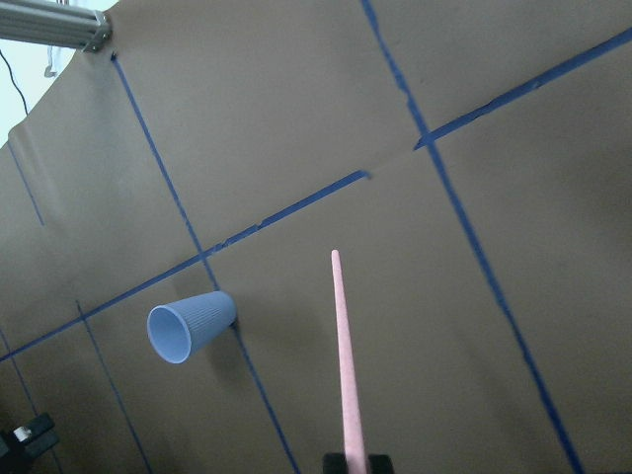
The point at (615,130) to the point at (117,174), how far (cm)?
Somewhere around 69.6 centimeters.

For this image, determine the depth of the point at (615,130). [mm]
Somewhere near 398 millimeters.

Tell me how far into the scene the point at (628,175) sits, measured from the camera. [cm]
Approximately 40.0 centimeters.

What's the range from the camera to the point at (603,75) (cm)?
Estimated at 39.3 centimeters.

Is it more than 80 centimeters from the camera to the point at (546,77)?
no

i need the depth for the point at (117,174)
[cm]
About 76.0 centimeters.

